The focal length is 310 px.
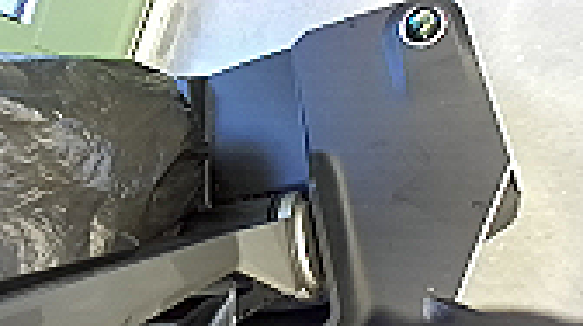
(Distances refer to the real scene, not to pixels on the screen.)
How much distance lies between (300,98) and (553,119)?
0.47 m

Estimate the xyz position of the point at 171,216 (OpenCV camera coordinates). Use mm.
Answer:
(-130, 59, 343)

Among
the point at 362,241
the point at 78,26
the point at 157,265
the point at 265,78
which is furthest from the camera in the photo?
the point at 78,26

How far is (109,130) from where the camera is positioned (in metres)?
0.29

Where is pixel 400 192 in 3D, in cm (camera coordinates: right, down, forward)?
(13.6, 3.7, 38.7)

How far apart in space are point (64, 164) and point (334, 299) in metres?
0.32

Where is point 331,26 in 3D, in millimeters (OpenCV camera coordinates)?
(58, -196, 446)

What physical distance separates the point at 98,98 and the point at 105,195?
0.301 ft

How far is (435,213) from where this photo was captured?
14.68 inches

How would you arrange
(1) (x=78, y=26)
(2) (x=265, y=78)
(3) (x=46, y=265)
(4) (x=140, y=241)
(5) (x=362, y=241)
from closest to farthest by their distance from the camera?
(3) (x=46, y=265)
(4) (x=140, y=241)
(5) (x=362, y=241)
(2) (x=265, y=78)
(1) (x=78, y=26)

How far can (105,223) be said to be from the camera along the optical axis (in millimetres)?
282

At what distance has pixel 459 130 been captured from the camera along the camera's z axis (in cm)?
37.5

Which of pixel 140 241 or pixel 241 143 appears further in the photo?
pixel 241 143

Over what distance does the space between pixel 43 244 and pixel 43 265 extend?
1.7 centimetres

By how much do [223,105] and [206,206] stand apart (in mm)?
179

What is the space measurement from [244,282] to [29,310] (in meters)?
0.16

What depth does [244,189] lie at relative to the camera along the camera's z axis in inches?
19.42

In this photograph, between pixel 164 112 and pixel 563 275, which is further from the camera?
pixel 563 275

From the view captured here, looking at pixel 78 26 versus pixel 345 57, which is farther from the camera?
pixel 78 26

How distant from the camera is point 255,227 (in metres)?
0.30

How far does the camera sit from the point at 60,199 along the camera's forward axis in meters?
0.26

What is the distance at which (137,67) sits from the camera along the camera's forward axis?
357mm

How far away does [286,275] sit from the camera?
1.058 ft
